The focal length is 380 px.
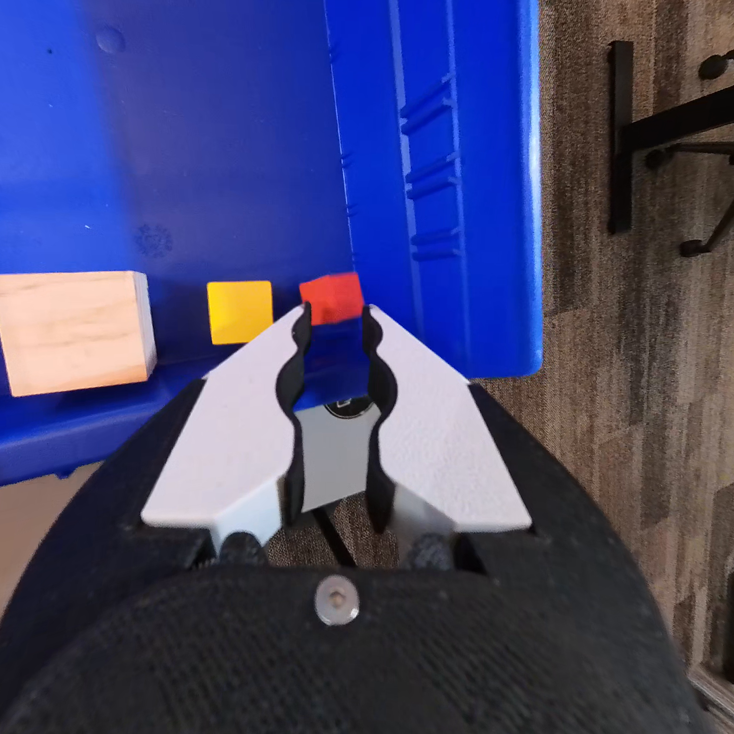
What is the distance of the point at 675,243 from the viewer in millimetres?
1452

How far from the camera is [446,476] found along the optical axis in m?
0.074

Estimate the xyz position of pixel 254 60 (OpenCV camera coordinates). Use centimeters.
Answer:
(-5.0, -13.6, 15.1)

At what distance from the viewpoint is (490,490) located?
0.237 ft

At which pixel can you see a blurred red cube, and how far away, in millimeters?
(332, 298), 141 millimeters

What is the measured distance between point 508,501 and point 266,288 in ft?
0.391

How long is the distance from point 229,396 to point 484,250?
0.090 meters

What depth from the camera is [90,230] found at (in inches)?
5.50

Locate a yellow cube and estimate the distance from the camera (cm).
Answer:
(239,312), 14.9 cm

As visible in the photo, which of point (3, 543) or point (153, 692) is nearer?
point (153, 692)

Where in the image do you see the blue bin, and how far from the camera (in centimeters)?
(448,135), 12.1 centimeters

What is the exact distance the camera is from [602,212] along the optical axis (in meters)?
1.263

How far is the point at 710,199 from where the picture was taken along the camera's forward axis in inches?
58.26

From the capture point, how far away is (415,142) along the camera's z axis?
13.4 centimetres

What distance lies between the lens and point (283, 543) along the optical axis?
3.312 feet

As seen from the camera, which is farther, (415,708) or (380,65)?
(380,65)

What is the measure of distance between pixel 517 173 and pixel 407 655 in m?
0.113

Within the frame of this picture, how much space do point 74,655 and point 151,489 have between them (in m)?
0.026

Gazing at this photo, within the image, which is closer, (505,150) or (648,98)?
(505,150)

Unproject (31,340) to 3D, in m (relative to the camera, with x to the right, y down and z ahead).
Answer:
(-0.107, -0.009, 0.110)
